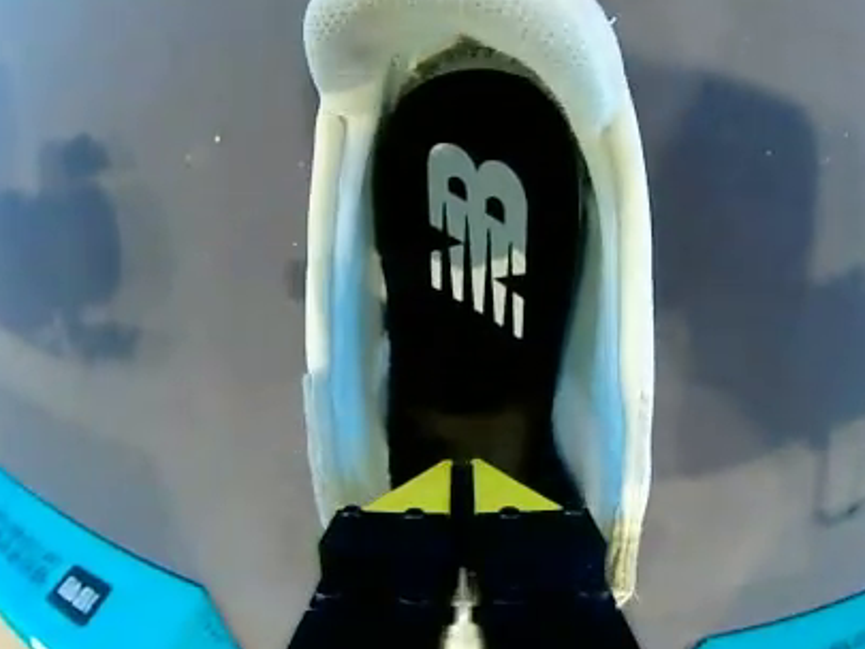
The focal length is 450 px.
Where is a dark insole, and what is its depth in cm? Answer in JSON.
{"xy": [479, 182], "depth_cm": 12.3}
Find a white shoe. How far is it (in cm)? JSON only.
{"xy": [479, 231], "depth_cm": 12.9}
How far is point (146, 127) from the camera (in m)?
0.169
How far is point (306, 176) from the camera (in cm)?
17.1
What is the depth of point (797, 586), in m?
0.223
